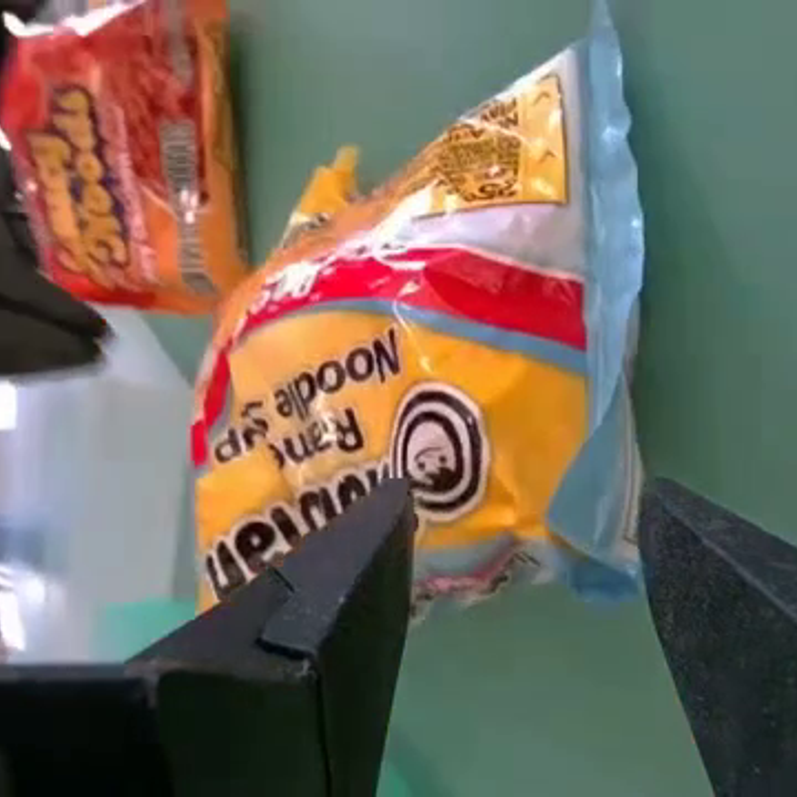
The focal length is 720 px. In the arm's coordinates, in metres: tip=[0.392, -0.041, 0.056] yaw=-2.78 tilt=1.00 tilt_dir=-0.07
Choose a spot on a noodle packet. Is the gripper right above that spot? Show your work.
Noodle packet: pixel (111, 102)
Spot straight below the gripper: (585, 517)
Error right in the image ≈ -0.242 m
Error up in the image ≈ 0.141 m
Image right, in the arm's axes = (cos(yaw), sin(yaw)) = (cos(-2.78), sin(-2.78)) = (-0.935, -0.354)
Image up, in the arm's axes = (-sin(yaw), cos(yaw)) = (0.354, -0.935)
Move = error right × image right + error up × image up = -0.242 × (-0.935, -0.354) + 0.141 × (0.354, -0.935) = (0.276, -0.046) m
Goal = tip + move = (0.392, -0.041) + (0.276, -0.046) = (0.668, -0.087) m
Distance to move = √(0.276² + (-0.046)²) = 0.280 m
Lined up (within 0.02 m)? 0.280 ≥ 0.02, so no
